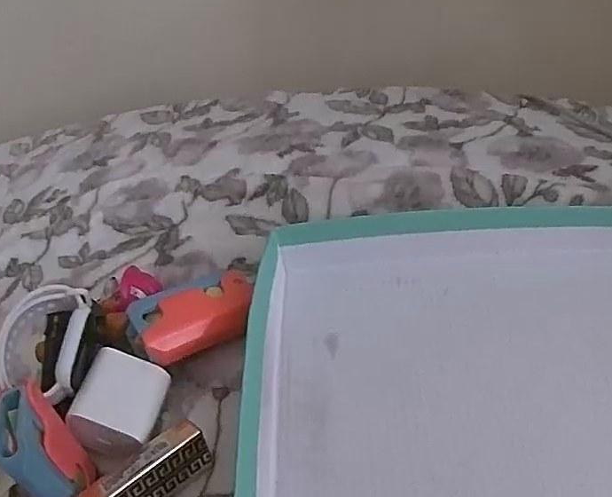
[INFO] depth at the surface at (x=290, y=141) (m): 0.460
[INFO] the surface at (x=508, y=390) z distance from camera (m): 0.233
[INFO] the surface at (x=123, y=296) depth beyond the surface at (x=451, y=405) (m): 0.057
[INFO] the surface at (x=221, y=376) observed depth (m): 0.275
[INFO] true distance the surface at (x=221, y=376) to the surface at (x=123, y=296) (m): 0.072
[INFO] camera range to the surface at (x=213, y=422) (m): 0.254
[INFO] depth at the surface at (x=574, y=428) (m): 0.211
